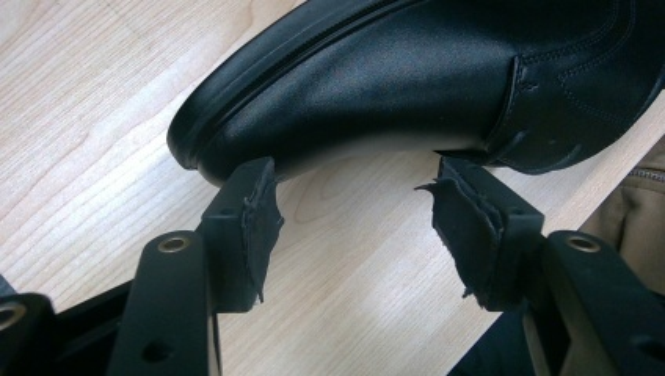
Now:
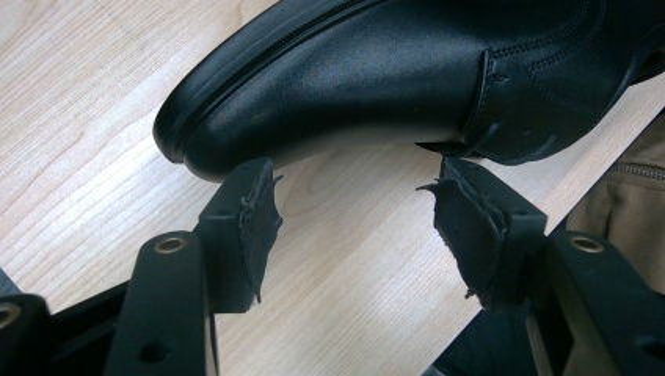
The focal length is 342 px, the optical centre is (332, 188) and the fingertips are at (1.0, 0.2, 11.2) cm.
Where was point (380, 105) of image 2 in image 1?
[406, 113]
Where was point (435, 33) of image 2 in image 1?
[464, 38]
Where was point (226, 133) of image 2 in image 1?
[245, 139]
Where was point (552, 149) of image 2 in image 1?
[576, 159]
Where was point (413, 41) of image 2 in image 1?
[441, 46]
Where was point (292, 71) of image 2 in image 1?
[317, 75]
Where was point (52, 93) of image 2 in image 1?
[56, 93]
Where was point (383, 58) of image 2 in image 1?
[410, 64]
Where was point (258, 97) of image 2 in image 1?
[280, 103]
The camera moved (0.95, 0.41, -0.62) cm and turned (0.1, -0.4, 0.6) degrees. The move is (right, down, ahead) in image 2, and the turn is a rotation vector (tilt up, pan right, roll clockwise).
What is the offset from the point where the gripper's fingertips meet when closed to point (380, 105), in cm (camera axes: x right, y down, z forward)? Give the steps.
Match in image 1: (406, 113)
Lens distortion: small
With the camera's turn undone = (406, 113) rotated by (-0.1, 0.4, -0.6) degrees = (408, 113)
Disparity in x = 408 - 380 = 28 px
Pixels from centre = 408 - 332 = 76 px
Depth = (focal length × move right - pixels from centre × move ahead) / disparity = (342 × 0.95 - 76 × (-0.62)) / 28 = (324.9 - (-47.12)) / 28 = 372.02 / 28 = 13.3 cm
Right of the camera = (x - centre x) × depth / focal length = (380 - 332) × 13.3 / 342 = 1.9 cm
Down from the camera = (y - centre y) × depth / focal length = (105 - 188) × 13.3 / 342 = -3.2 cm
From the fingertips = (right, down, depth) - fingertips = (1.9, -3.2, 13.3) - (1.0, 0.2, 11.2) = (0.9, -3.4, 2.1) cm
Would the fingertips close on that exact spot? no
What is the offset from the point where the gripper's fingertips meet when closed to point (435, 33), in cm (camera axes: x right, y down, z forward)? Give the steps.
Match in image 1: (464, 38)
Lens distortion: small
With the camera's turn undone = (464, 38) rotated by (-0.1, 0.4, -0.6) degrees = (465, 37)
Disparity in x = 465 - 435 = 30 px
Pixels from centre = 465 - 332 = 133 px
Depth = (focal length × move right - pixels from centre × move ahead) / disparity = (342 × 0.95 - 133 × (-0.62)) / 30 = (324.9 - (-82.46)) / 30 = 407.36 / 30 = 13.6 cm
Right of the camera = (x - centre x) × depth / focal length = (435 - 332) × 13.6 / 342 = 4.1 cm
Down from the camera = (y - centre y) × depth / focal length = (33 - 188) × 13.6 / 342 = -6.2 cm
From the fingertips = (right, down, depth) - fingertips = (4.1, -6.2, 13.6) - (1.0, 0.2, 11.2) = (3.1, -6.4, 2.4) cm
Would the fingertips close on that exact spot? no
